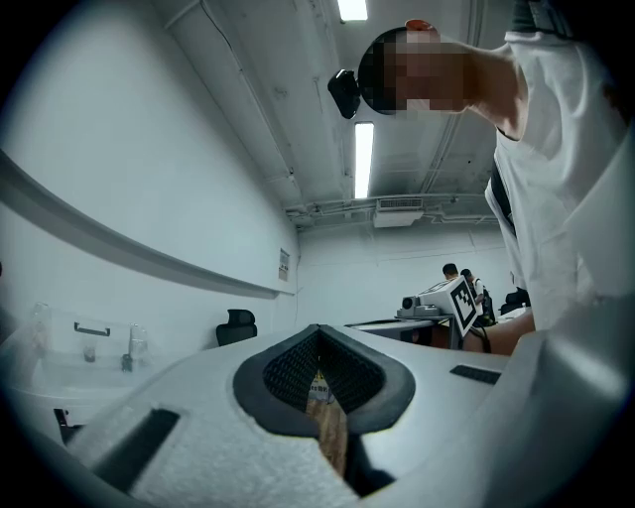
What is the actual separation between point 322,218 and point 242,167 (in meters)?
1.89

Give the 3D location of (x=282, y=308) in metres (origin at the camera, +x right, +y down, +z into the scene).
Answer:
(-0.540, 0.871, 2.366)

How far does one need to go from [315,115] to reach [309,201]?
4.364ft

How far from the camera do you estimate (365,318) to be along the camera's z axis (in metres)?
2.46

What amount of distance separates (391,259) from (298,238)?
75.19 inches

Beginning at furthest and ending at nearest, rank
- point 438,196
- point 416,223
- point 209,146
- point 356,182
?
point 416,223 > point 438,196 > point 356,182 > point 209,146

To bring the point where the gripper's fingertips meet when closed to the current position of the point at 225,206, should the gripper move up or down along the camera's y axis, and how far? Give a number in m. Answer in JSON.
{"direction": "up", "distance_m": 0.538}

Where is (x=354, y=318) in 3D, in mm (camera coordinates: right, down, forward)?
(699, 1130, 2495)

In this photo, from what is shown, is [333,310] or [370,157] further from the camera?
[333,310]

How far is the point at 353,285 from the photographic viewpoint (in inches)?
105.06

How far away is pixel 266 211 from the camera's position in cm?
204.6

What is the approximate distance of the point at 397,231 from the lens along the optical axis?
2.77m

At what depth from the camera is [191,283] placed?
109.4 cm

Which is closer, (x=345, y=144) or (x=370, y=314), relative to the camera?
(x=345, y=144)

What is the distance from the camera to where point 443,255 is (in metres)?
2.42

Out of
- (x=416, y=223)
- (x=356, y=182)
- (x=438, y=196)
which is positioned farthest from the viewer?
(x=416, y=223)

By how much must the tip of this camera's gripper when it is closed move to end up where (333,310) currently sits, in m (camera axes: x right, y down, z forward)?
(0.330, 0.940, 2.504)

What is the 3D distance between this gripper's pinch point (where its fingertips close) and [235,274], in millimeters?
1567

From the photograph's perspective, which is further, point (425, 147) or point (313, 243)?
point (313, 243)

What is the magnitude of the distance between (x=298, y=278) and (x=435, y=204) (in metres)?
3.01

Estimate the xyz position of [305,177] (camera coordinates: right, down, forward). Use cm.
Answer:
(-15.3, -119.6, 214.2)

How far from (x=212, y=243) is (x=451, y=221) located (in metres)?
3.76

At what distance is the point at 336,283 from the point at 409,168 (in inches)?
91.41

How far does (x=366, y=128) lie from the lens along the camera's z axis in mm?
1151

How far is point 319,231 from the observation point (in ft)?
10.20

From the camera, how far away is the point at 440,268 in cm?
237.9

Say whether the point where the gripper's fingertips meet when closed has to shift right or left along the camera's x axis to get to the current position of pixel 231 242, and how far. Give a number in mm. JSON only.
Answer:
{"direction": "left", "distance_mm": 856}
